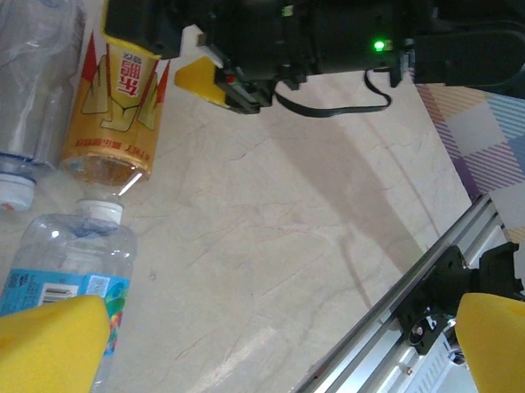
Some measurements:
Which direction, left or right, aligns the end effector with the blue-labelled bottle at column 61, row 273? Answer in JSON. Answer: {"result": "left"}
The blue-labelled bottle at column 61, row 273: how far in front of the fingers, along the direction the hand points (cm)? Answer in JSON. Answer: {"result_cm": 8.9}
